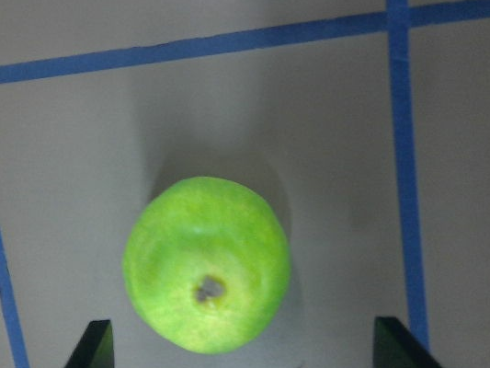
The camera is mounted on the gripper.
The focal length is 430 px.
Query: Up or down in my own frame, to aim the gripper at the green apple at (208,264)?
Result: up
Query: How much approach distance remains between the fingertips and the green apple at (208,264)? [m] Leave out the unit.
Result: 0.010
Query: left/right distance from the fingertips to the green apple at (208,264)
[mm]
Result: 12 to the left
